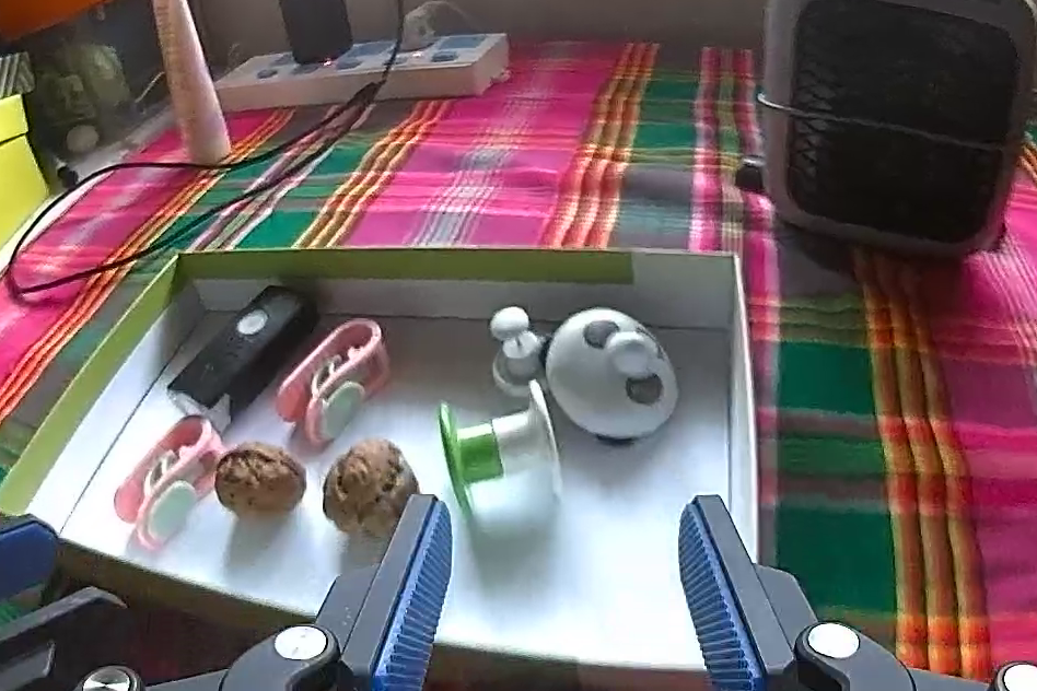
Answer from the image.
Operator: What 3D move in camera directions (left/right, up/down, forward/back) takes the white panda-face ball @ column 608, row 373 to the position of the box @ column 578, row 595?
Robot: Left: 1.0 cm / down: 6.0 cm / back: 3.4 cm.
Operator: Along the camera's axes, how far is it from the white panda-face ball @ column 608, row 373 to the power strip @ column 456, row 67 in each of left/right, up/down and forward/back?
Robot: Left: 8.6 cm / up: 20.2 cm / forward: 22.6 cm.
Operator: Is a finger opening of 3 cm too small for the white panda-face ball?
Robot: Yes.
